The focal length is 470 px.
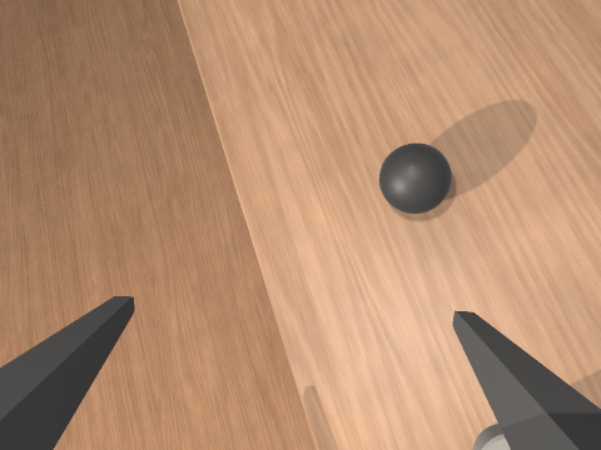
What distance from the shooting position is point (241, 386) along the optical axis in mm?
1241

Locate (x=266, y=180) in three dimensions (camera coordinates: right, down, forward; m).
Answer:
(-0.023, -0.030, 0.316)

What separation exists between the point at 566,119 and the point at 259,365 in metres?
1.097

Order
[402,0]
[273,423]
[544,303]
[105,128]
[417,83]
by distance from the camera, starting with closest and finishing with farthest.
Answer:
[544,303] < [417,83] < [402,0] < [273,423] < [105,128]

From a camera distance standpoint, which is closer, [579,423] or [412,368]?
[579,423]

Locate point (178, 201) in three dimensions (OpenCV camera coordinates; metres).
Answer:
(-0.383, -0.073, 1.476)

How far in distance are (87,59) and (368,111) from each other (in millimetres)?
1807

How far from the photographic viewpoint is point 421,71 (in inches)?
12.04

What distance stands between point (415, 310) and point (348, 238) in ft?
0.191

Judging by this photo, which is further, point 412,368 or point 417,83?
point 417,83

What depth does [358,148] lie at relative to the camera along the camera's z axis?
30.3 cm

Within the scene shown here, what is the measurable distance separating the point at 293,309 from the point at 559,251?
0.493 feet

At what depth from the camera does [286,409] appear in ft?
3.903

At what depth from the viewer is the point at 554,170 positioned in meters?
0.263

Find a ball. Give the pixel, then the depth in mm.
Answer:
(415, 178), 245 mm

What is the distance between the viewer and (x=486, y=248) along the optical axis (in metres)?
0.261

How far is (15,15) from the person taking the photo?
201.2cm

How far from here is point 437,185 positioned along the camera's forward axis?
0.811ft
